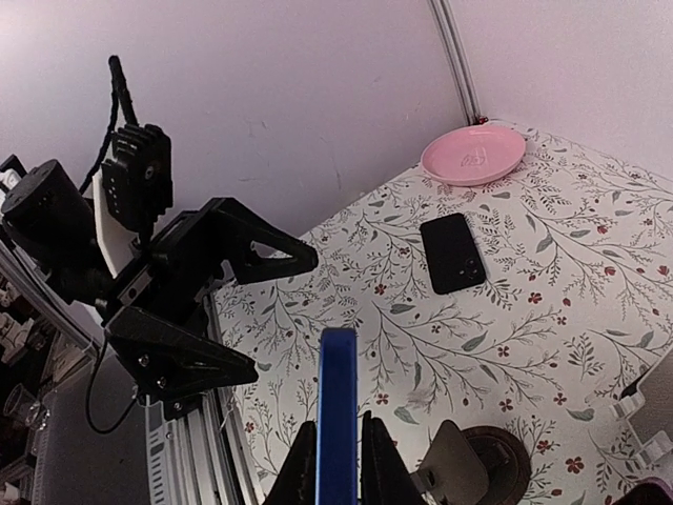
Out of pixel 574,214 and pixel 376,465, which one is the farther away? Answer: pixel 574,214
How far away from the viewer does pixel 105,125 sit? Answer: about 50.2 cm
Which of the two, pixel 381,450 or pixel 94,285, is further from the camera? Answer: pixel 94,285
Where along the depth axis is pixel 177,361, counting from the camera? Answer: about 18.1 cm
Tell me the distance between the camera and pixel 218,375. Answer: about 17.1 cm
